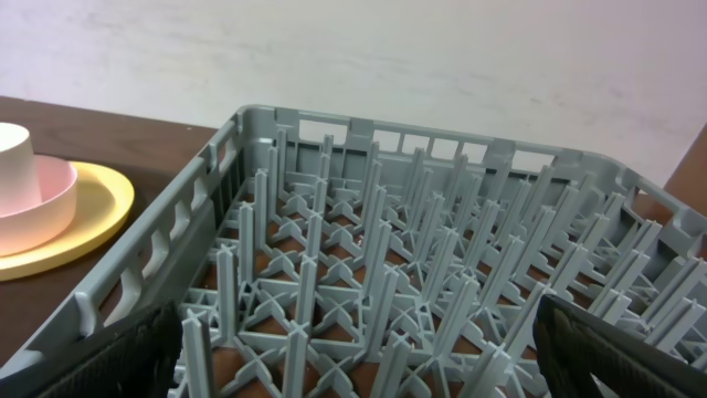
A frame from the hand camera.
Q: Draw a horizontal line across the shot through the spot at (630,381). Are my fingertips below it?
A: No.
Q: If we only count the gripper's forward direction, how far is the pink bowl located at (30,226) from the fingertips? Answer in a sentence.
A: Looking down the gripper's axis, the fingertips are behind the pink bowl located at (30,226) by 7.2 inches.
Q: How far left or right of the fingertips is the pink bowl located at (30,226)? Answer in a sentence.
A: The side offset from the fingertips to the pink bowl located at (30,226) works out to 10.5 inches left.
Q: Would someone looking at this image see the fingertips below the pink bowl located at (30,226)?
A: Yes.
